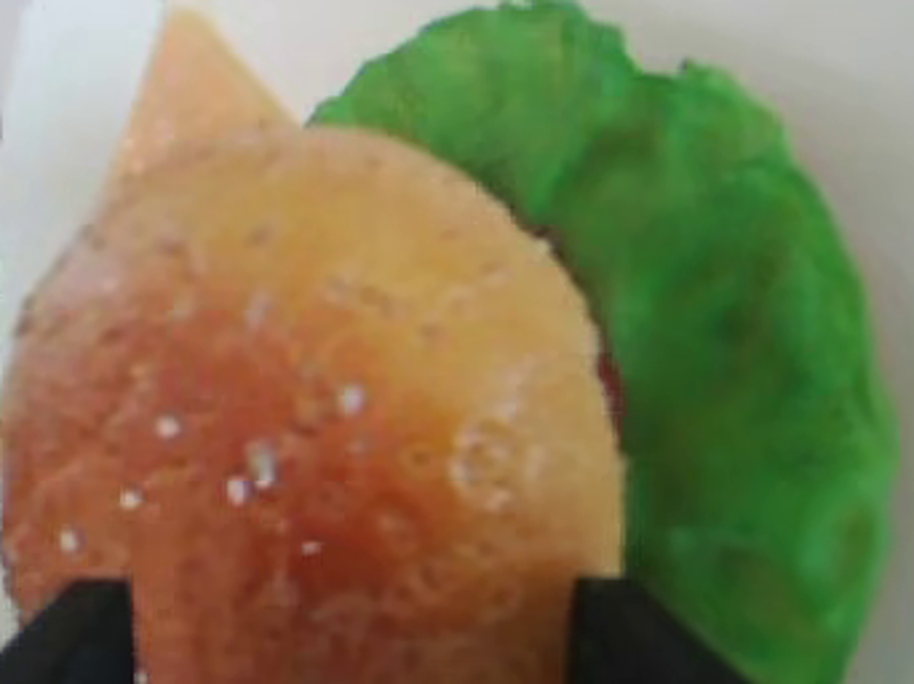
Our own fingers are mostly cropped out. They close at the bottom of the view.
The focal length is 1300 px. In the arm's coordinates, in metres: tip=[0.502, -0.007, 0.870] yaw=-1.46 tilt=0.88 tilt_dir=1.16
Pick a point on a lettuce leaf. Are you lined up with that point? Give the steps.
Lettuce leaf: pixel (661, 183)
Going straight down, the gripper lands at: (368, 661)
Error right in the picture ≈ -0.002 m
Error up in the picture ≈ 0.053 m
Picture right, in the arm's axes = (cos(yaw), sin(yaw)) = (cos(-1.46), sin(-1.46)) = (0.111, -0.994)
Picture up, in the arm's axes = (-sin(yaw), cos(yaw)) = (0.994, 0.111)
Move = error right × picture right + error up × picture up = -0.002 × (0.111, -0.994) + 0.053 × (0.994, 0.111) = (0.052, 0.008) m
Goal = tip + move = (0.502, -0.007) + (0.052, 0.008) = (0.554, 0.001) m
Distance to move = √(0.052² + 0.008²) = 0.053 m
Lined up (within 0.02 m)? 0.053 ≥ 0.02, so no
